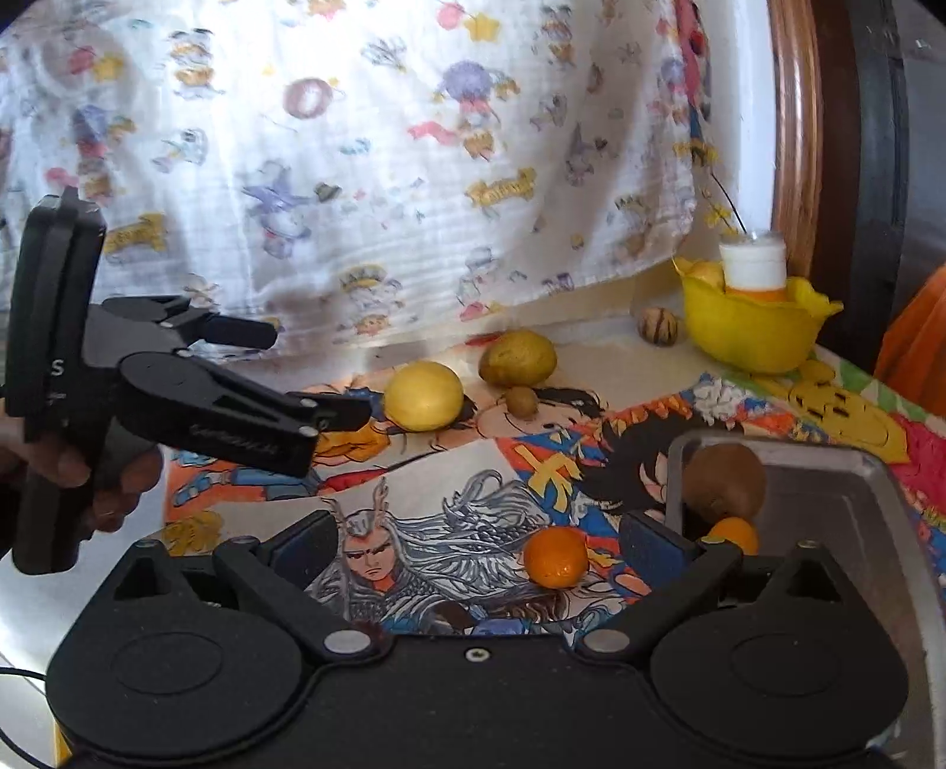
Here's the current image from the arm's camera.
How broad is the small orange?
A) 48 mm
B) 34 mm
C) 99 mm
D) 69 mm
B) 34 mm

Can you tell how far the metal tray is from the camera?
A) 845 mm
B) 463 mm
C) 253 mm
C) 253 mm

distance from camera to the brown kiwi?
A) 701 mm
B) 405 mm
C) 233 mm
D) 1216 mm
C) 233 mm

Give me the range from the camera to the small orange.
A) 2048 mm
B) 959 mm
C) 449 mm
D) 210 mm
D) 210 mm

